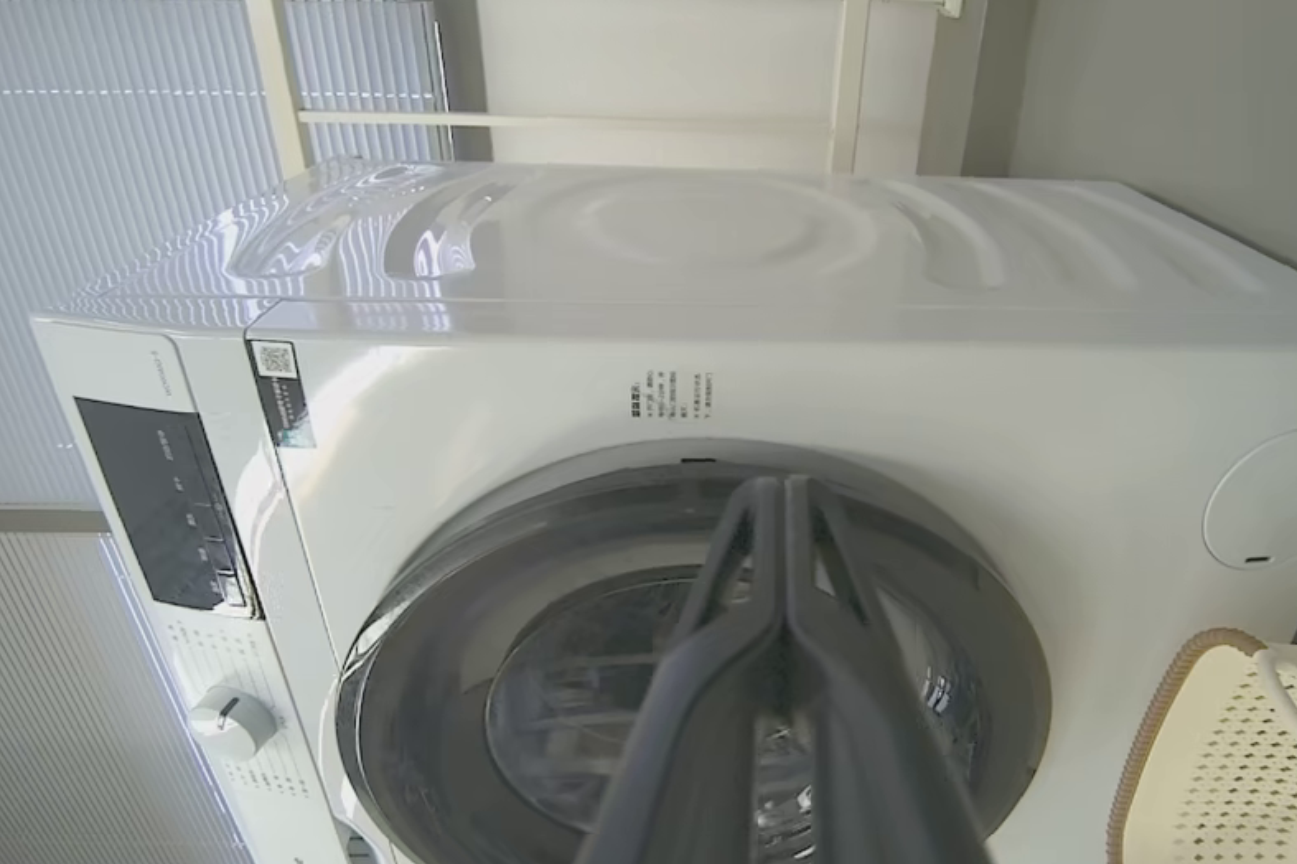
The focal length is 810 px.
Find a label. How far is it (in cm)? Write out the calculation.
Position in the image: (271, 353)
Opposite edges: (269, 341), (293, 447)
Apparent span = √((293 − 269)² + (447 − 341)²) = 109 px
Physical span ≈ 5.3 cm
Distance from the camera = focal length × physical span / apparent span = 810 × 5.3 / 109 = 39.4 cm
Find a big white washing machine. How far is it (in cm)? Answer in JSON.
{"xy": [432, 391], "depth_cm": 39.7}
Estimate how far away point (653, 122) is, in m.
1.158
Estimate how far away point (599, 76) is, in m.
1.130
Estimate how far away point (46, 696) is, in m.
1.637
